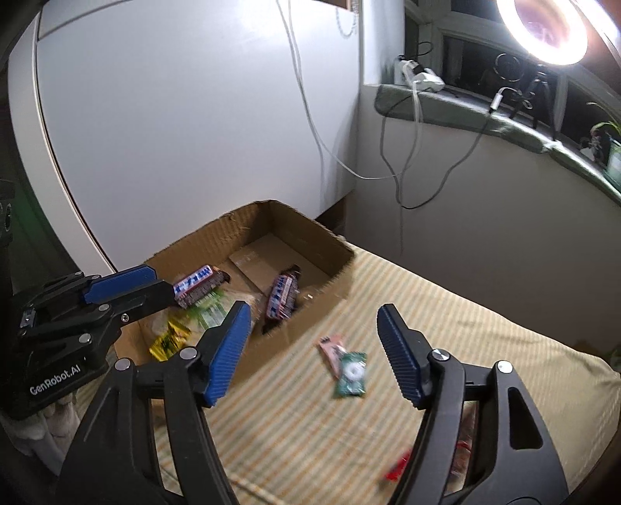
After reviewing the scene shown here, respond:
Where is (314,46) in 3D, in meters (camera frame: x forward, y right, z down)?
(0.338, 0.005, -0.378)

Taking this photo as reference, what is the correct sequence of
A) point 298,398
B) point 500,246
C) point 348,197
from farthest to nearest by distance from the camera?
point 348,197 → point 500,246 → point 298,398

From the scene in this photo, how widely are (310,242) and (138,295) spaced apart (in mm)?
219

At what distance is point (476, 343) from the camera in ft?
0.693

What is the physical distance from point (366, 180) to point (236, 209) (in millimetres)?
445

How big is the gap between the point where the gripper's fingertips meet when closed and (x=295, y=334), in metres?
0.106

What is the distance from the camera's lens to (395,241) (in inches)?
27.17

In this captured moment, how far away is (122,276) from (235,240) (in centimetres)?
20.0

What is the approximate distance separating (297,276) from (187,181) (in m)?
0.203

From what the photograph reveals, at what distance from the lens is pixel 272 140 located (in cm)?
38.5

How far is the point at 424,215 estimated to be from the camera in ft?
1.915

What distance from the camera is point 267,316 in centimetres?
23.1

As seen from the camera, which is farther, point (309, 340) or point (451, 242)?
point (451, 242)

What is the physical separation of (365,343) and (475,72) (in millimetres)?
1365

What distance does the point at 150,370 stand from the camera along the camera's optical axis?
0.208 ft

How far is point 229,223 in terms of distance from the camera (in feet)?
1.011

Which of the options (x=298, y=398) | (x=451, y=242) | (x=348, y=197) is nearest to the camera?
(x=298, y=398)

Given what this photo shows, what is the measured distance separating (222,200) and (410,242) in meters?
0.526

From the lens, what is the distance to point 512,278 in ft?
1.543

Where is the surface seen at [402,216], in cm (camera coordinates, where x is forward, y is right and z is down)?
(63.2, 25.1, -8.0)

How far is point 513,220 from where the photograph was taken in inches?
16.18

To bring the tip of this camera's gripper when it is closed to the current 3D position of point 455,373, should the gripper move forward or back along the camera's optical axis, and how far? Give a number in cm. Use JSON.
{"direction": "back", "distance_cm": 7.0}

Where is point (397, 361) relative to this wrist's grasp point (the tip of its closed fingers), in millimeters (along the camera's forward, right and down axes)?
(-46, 33, 10)

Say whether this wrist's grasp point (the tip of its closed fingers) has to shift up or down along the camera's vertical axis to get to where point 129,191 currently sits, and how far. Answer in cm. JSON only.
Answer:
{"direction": "up", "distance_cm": 10.4}

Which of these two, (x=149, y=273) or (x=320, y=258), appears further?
(x=320, y=258)

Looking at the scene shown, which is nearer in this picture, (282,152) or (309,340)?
(309,340)

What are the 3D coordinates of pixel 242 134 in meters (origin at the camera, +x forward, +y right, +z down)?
(0.334, -0.108, -0.173)
